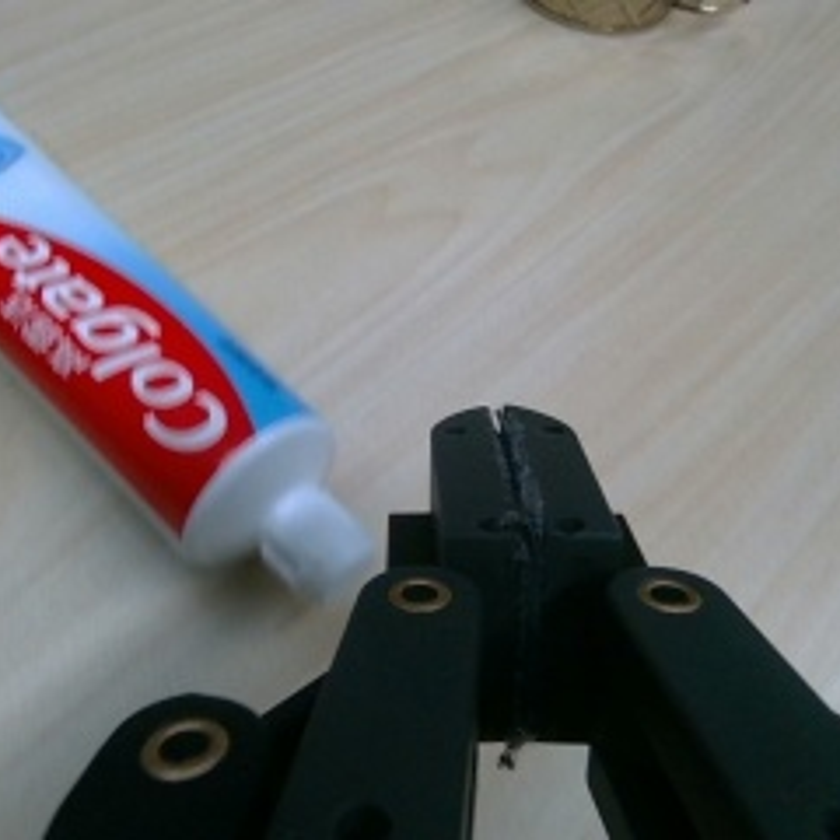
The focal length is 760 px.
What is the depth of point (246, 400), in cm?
14.4
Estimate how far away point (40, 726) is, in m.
0.144
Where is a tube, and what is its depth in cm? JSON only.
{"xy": [64, 330], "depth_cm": 15.1}
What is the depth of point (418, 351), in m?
0.201
